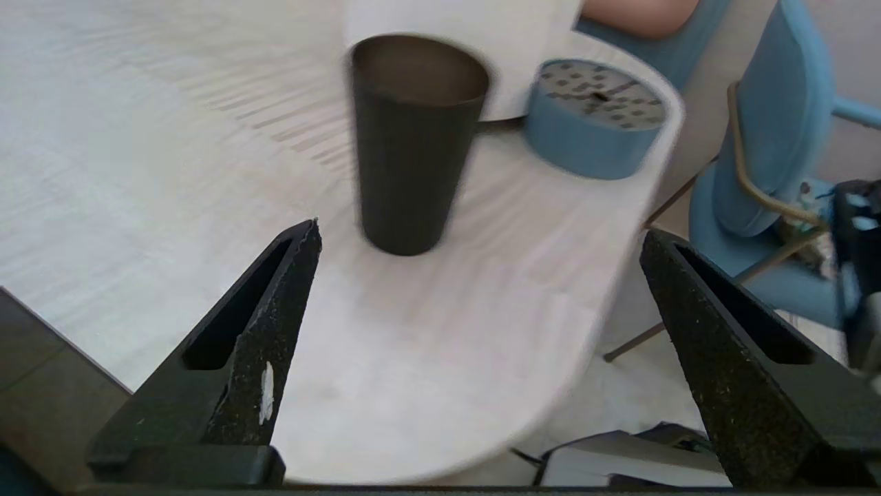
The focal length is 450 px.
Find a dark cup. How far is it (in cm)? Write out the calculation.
Pixel: (420, 83)
Edges: (416, 36), (433, 246)
Size in pixels = √((433 − 416)² + (246 − 36)²) = 211 px
Physical size ≈ 12.6 cm
Depth = focal length × physical size ÷ size in pixels = 450 × 12.6 ÷ 211 = 26.9 cm
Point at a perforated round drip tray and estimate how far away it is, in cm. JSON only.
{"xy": [597, 91], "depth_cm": 40.1}
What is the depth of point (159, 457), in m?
0.06
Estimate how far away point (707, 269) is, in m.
0.10
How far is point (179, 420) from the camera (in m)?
0.07
